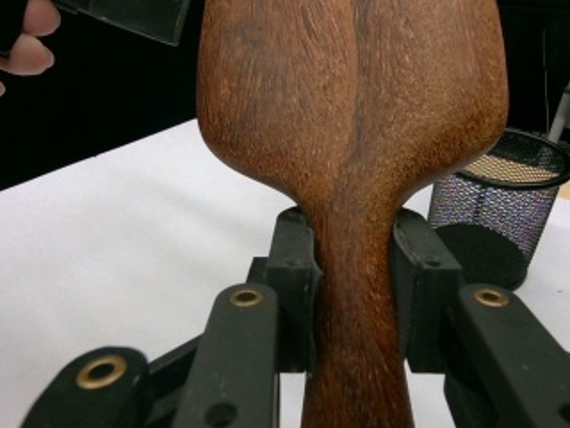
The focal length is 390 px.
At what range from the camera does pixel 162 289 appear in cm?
30.5

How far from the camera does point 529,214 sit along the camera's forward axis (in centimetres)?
23.6

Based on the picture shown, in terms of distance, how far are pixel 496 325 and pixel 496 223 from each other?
20.8 centimetres

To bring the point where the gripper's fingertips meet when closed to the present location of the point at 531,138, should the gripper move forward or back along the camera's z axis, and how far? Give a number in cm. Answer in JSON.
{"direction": "forward", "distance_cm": 15.2}

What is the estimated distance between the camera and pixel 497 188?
0.23m

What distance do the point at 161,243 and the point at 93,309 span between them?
7.9 centimetres

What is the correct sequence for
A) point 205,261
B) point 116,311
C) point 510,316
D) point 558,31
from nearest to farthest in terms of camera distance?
point 510,316, point 116,311, point 205,261, point 558,31

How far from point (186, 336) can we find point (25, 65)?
0.592ft

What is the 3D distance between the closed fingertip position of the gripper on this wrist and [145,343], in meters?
0.20

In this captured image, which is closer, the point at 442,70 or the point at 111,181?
the point at 442,70

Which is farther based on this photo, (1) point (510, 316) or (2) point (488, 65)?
(2) point (488, 65)

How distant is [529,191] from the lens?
8.79 inches

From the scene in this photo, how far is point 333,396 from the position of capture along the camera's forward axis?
7.9cm

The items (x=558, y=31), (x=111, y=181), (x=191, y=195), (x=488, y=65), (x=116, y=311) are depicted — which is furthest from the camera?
(x=558, y=31)

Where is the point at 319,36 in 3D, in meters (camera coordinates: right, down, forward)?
(0.008, -0.040, 0.088)

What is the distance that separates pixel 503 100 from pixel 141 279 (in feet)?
0.96

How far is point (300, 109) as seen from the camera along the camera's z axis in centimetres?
9.1

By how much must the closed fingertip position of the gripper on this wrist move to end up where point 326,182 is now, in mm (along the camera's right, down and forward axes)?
(-8, -14, -22)

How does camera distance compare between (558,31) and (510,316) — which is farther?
(558,31)

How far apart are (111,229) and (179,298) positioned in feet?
0.41

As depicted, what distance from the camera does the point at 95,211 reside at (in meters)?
0.40

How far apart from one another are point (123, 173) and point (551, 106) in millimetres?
1774

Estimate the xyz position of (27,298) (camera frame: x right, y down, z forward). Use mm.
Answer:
(-194, 64, 307)

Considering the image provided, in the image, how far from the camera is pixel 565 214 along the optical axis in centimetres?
34.6

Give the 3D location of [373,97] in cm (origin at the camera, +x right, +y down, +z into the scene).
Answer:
(2.0, -2.7, 8.7)

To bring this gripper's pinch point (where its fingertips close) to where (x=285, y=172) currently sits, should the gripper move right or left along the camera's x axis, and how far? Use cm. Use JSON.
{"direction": "left", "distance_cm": 1.7}

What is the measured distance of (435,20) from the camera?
0.275 feet
